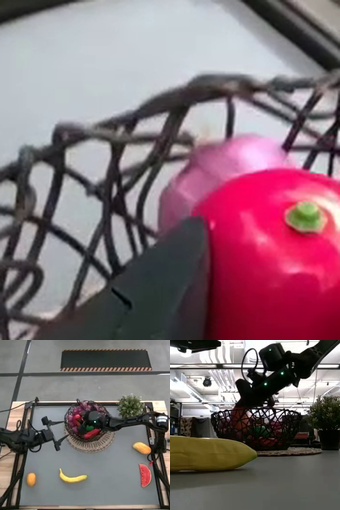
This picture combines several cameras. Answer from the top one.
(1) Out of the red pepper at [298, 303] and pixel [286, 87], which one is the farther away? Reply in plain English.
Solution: Pixel [286, 87] is further.
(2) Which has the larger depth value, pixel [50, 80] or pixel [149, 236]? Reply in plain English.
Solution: Pixel [50, 80] is further away.
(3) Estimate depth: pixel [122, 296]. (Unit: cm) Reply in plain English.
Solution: 7.5 cm, roughly.
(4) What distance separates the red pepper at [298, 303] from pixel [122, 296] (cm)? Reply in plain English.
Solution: ~3.0 cm
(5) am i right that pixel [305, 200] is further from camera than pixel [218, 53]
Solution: no
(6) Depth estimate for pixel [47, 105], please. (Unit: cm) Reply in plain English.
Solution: 36.4 cm.
